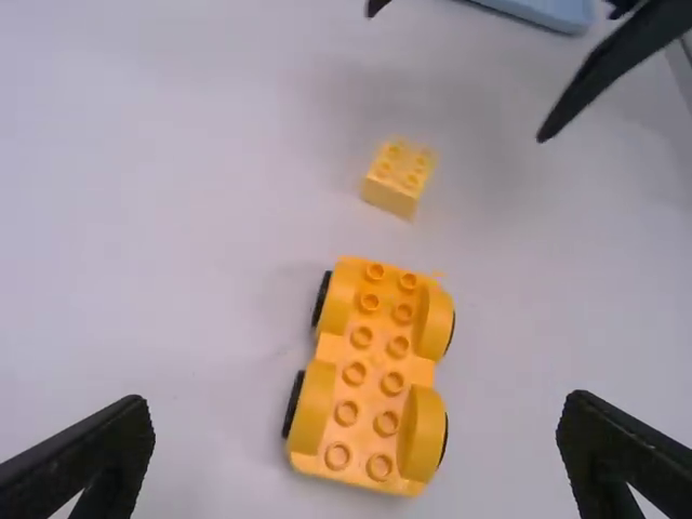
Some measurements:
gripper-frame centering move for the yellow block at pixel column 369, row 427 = 0.2 in to the right, then 2.2 in down.
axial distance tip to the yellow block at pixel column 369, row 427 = 1.9 in.
